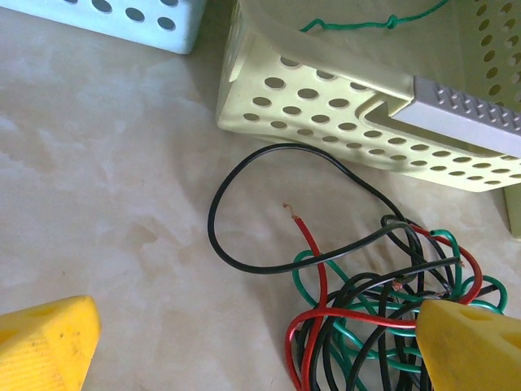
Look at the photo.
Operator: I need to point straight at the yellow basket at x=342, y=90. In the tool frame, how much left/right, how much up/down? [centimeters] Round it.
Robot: 3 cm right, then 6 cm up
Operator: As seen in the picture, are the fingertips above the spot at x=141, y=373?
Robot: yes
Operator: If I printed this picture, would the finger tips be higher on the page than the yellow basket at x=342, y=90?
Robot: no
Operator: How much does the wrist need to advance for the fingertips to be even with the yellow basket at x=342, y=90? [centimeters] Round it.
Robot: 6 cm
